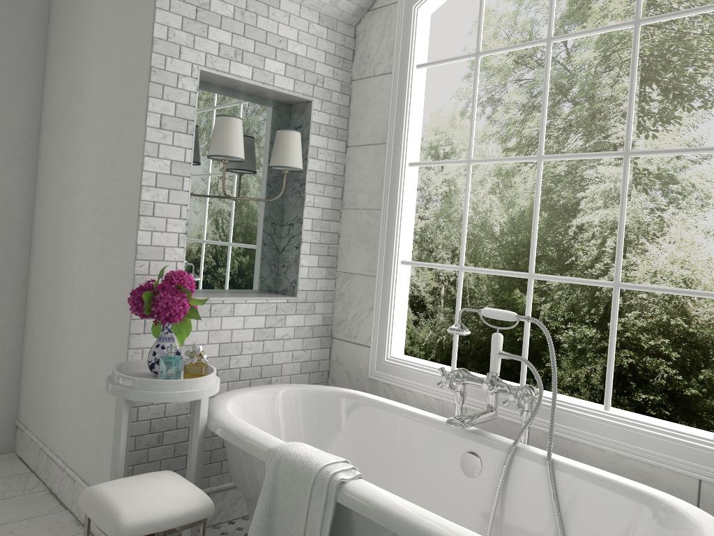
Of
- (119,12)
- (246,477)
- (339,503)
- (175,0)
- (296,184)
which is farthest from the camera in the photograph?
(296,184)

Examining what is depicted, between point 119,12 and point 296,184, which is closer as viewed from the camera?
point 119,12

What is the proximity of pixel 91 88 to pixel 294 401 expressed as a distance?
6.44 feet

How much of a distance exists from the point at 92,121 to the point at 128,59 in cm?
49

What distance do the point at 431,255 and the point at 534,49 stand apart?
3343mm

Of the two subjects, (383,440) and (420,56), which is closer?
(383,440)

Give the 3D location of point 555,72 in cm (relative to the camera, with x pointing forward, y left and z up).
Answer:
(830, -266, 228)

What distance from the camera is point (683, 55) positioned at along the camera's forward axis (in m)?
7.12

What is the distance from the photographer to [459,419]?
2.42 meters

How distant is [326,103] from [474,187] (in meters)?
5.98

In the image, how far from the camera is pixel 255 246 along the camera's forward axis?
3431mm

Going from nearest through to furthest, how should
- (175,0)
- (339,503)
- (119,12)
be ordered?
(339,503)
(175,0)
(119,12)

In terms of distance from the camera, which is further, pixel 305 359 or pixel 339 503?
pixel 305 359

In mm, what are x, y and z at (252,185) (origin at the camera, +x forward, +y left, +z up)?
(3392, 576, 311)

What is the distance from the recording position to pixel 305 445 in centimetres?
210

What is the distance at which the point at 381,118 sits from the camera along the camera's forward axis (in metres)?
3.40

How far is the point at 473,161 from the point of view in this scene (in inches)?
117

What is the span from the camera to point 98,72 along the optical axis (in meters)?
3.23

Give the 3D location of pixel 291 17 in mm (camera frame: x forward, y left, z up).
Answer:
(3286, 347, 1195)

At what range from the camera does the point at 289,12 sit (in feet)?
10.8

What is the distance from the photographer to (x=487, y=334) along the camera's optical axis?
29.0 feet

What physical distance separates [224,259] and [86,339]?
0.80 meters

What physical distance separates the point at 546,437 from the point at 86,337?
226cm
